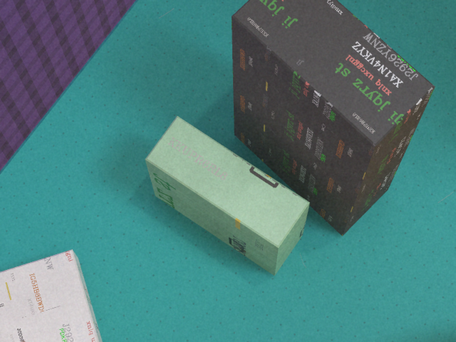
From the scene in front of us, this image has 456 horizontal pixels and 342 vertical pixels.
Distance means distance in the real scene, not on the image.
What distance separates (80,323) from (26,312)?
3.0 cm

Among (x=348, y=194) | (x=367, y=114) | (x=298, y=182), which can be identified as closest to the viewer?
(x=367, y=114)

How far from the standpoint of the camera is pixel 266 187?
591 millimetres

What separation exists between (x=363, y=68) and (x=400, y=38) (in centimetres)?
19.6

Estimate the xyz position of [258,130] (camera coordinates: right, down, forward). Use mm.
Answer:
(17, -22, 625)

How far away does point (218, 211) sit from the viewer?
0.596 meters

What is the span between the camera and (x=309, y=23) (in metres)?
0.511

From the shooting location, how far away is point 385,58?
0.506m

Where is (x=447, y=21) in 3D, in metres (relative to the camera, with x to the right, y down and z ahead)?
(0.131, -0.090, 0.696)

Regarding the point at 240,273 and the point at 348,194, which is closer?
the point at 348,194

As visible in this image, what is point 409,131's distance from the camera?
0.547 meters

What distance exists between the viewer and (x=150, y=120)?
0.681 meters

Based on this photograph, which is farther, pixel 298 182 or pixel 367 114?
pixel 298 182

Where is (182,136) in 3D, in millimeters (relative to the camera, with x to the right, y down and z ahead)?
(-24, -18, 599)

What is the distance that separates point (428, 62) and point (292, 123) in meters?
0.156

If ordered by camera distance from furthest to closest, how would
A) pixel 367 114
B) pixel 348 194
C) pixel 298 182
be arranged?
pixel 298 182 > pixel 348 194 > pixel 367 114

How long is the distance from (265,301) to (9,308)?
0.461 ft

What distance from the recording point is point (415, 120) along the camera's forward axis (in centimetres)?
53.4

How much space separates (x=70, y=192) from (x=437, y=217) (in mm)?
210

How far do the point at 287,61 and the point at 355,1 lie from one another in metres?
0.208

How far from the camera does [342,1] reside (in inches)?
27.58

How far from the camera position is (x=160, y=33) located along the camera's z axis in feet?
2.284
